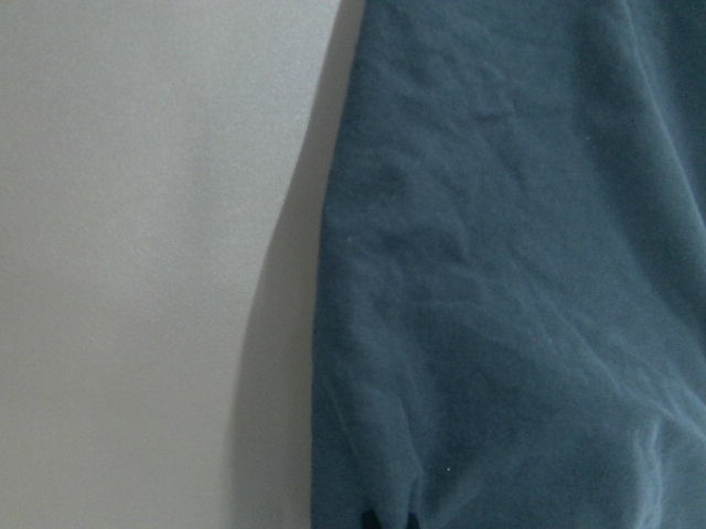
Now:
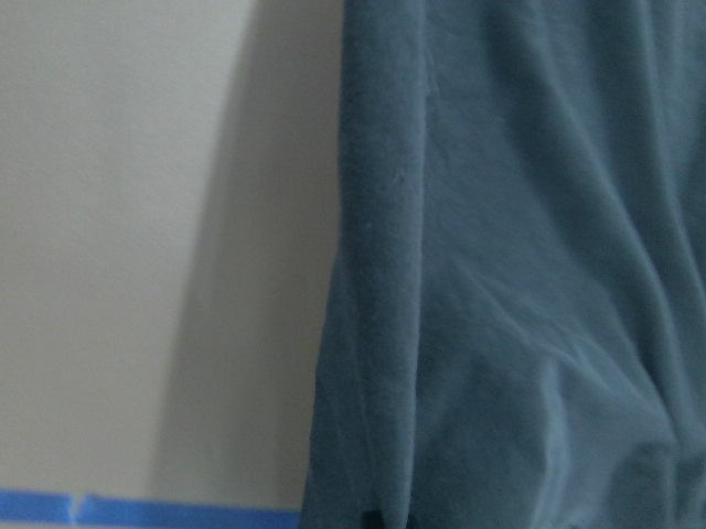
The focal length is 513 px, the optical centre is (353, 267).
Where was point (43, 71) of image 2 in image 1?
[109, 91]
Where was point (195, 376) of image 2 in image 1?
[262, 425]
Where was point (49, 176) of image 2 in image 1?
[112, 207]
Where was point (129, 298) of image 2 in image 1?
[194, 339]
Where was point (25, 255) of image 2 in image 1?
[86, 294]
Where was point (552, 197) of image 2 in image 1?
[640, 224]
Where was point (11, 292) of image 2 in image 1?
[69, 335]
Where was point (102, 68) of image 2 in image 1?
[171, 88]
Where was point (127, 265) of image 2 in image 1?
[193, 303]
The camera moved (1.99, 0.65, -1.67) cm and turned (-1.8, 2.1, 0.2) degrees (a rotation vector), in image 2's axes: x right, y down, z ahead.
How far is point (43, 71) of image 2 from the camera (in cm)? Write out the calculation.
Match in image 1: (109, 91)
Lens distortion: small
With the camera's turn undone = (109, 91) rotated by (1.8, -2.1, -0.2) degrees = (82, 70)
Disparity in x = 82 - 43 = 39 px
Pixels from centre = 82 - 353 = -271 px
Depth = (focal length · move right - pixels from centre · move ahead) / disparity = (513 · 1.99 - (-271) · (-1.67)) / 39 = (1020.87 - 452.57) / 39 = 568.3 / 39 = 14.6 cm
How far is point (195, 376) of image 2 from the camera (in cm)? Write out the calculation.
Match in image 1: (262, 425)
Lens distortion: small
With the camera's turn undone = (262, 425) rotated by (1.8, -2.1, -0.2) degrees = (244, 409)
Disparity in x = 244 - 195 = 49 px
Pixels from centre = 244 - 353 = -109 px
Depth = (focal length · move right - pixels from centre · move ahead) / disparity = (513 · 1.99 - (-109) · (-1.67)) / 49 = (1020.87 - 182.03) / 49 = 838.84 / 49 = 17.1 cm
